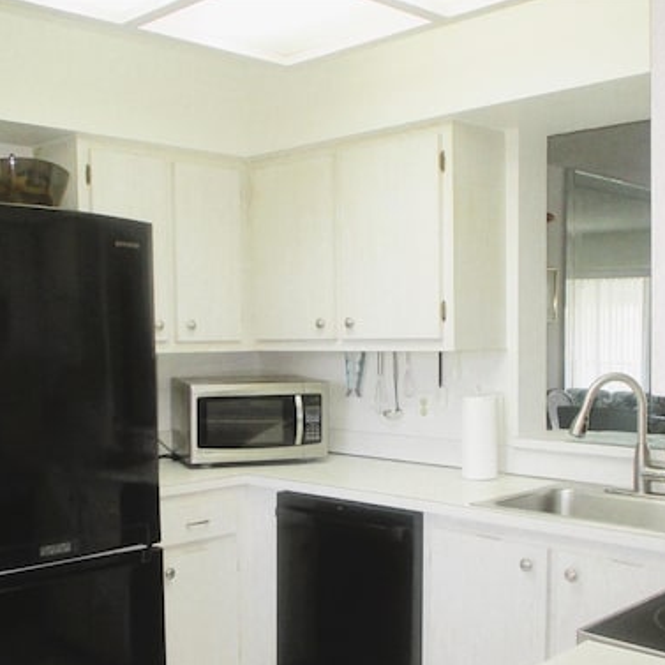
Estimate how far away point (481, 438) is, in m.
3.03
